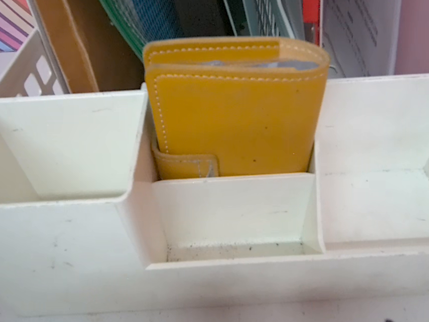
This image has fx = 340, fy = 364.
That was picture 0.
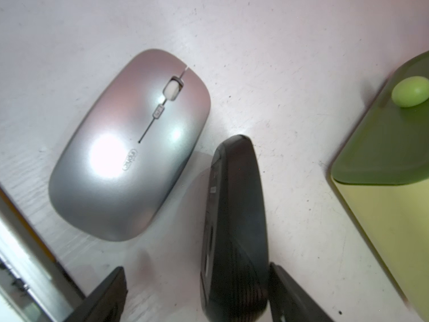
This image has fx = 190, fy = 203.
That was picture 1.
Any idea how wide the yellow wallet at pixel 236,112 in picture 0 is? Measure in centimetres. 7.0 centimetres
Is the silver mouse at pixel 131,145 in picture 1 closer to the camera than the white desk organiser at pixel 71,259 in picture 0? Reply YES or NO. YES
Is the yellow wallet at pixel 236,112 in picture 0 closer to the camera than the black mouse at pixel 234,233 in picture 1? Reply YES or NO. NO
